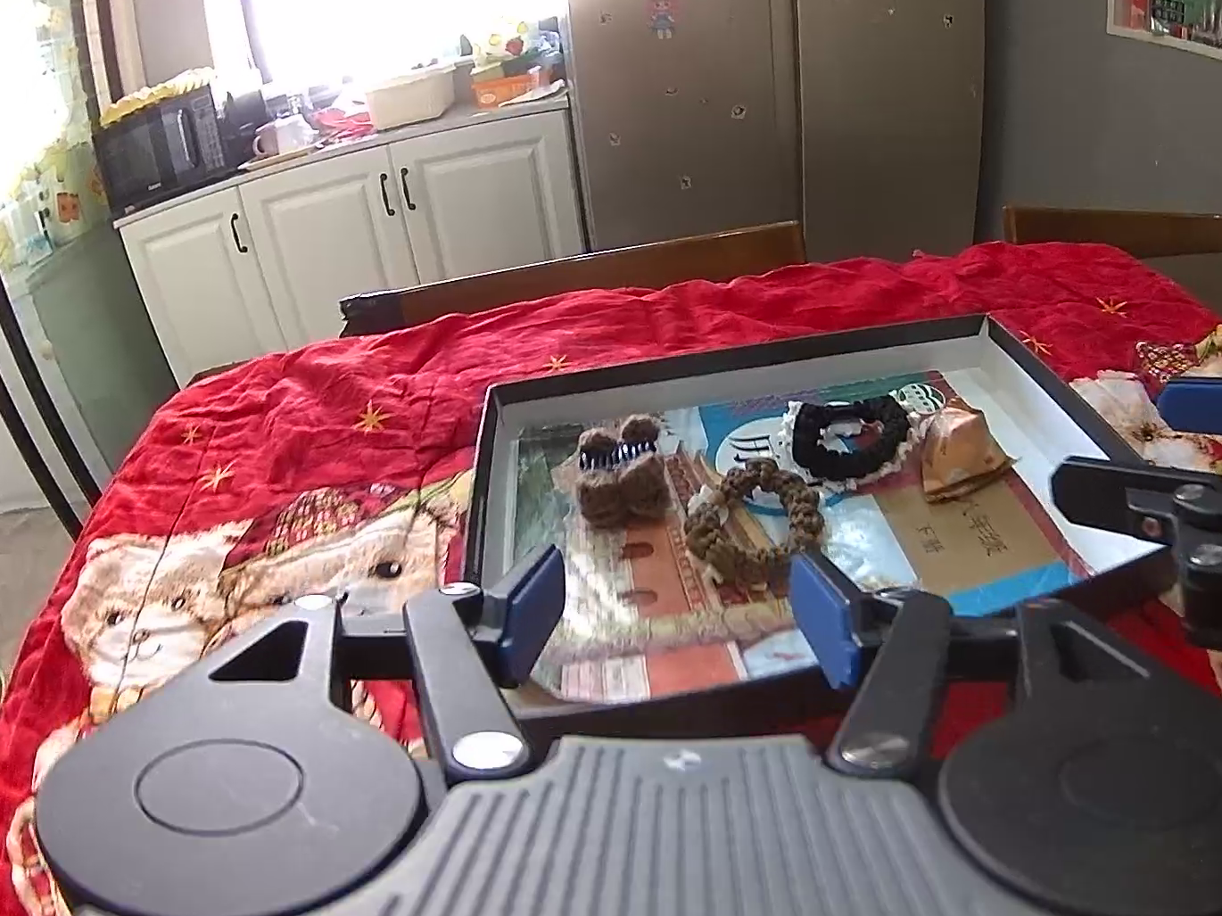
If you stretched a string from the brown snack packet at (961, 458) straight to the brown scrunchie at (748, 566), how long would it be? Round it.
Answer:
About 12 cm
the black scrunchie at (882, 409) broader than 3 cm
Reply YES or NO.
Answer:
YES
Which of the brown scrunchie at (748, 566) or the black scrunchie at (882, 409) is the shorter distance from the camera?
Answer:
The brown scrunchie
